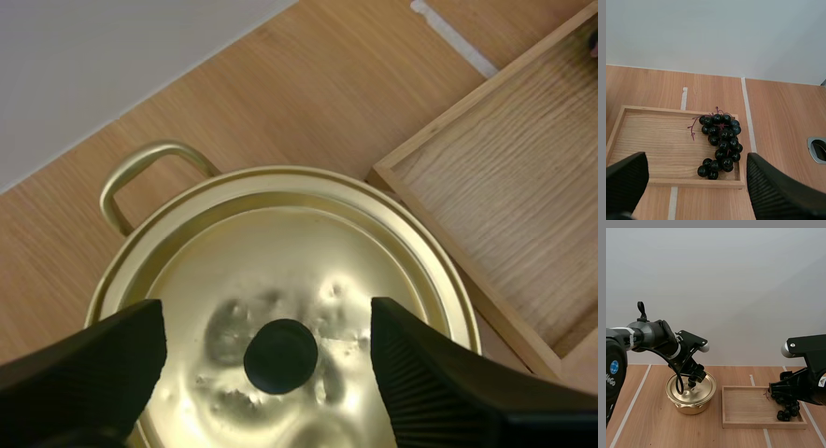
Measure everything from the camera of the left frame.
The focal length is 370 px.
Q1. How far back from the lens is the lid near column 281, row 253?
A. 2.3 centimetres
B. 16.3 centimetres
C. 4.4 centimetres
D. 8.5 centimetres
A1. B

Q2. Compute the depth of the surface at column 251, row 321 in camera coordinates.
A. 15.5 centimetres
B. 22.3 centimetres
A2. A

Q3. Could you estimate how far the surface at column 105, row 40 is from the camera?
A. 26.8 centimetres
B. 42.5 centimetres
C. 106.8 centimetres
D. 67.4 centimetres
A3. A

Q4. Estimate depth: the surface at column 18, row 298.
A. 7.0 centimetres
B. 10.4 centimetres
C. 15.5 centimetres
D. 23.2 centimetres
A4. D

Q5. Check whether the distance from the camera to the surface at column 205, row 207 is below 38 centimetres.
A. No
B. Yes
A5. B

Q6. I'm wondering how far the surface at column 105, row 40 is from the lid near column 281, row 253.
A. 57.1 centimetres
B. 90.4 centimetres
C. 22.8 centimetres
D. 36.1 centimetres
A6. C

